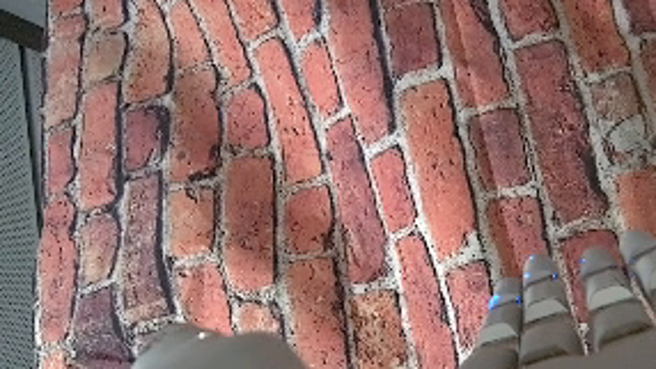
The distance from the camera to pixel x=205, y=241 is 26.4 inches.
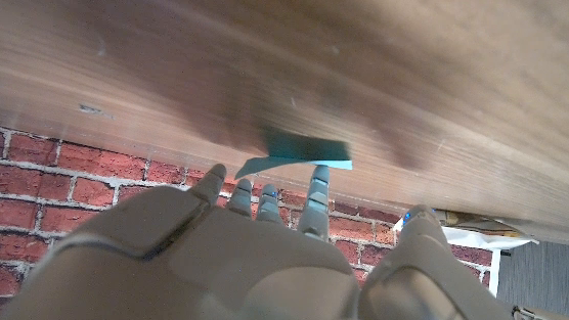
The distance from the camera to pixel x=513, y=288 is 55.9 inches.
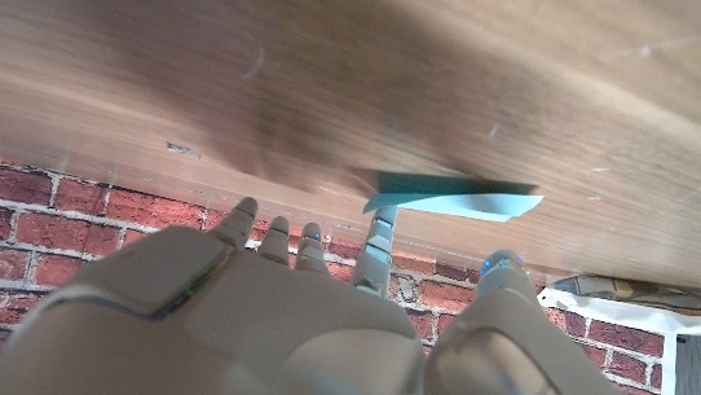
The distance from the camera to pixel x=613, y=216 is 5.2 inches.
